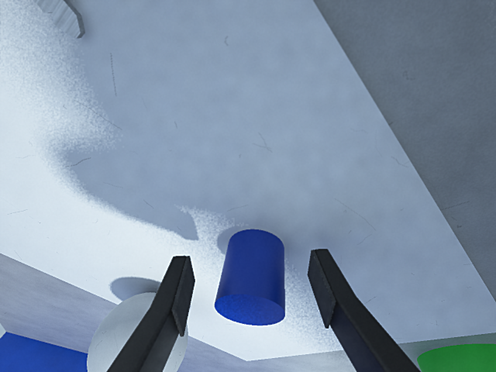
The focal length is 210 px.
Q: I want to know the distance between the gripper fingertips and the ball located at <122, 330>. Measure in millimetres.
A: 104 millimetres.
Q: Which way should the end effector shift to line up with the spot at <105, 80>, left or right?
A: Left.
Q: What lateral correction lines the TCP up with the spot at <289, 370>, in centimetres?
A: 5.8 centimetres right.
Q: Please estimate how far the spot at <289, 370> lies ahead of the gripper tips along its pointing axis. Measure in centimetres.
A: 6.1 centimetres.
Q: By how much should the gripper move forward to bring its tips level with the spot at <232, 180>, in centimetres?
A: 1.3 centimetres.
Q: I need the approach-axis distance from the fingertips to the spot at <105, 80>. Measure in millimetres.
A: 12 millimetres.
